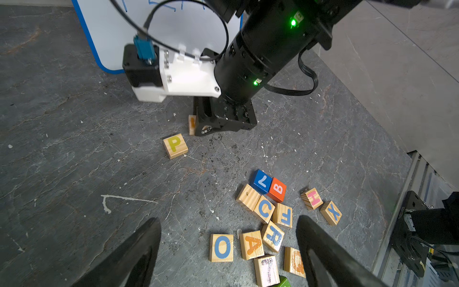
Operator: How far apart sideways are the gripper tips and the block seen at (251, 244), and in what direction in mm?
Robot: right: 32 mm
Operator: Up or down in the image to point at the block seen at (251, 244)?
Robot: down
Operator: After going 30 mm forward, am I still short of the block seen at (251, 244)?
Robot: yes
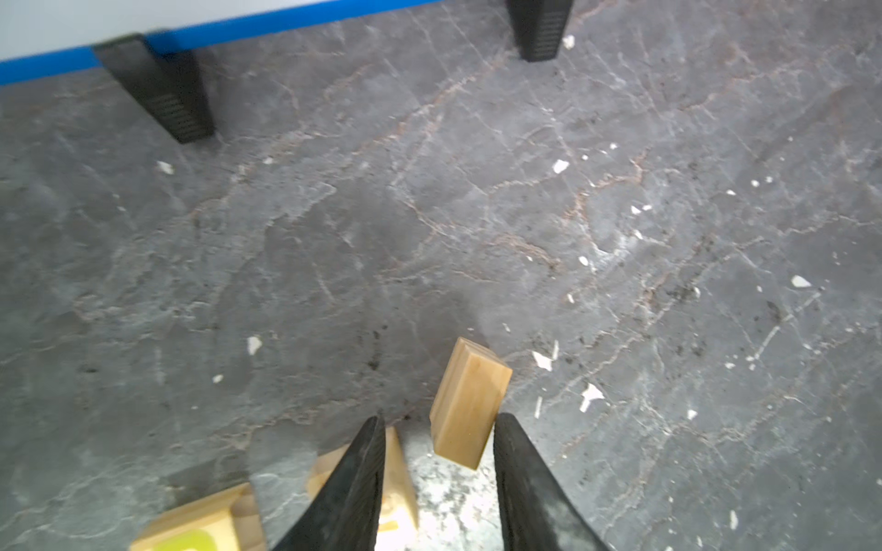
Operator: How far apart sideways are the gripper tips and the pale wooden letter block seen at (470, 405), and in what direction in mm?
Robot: right: 9 mm
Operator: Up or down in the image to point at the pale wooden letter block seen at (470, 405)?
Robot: up
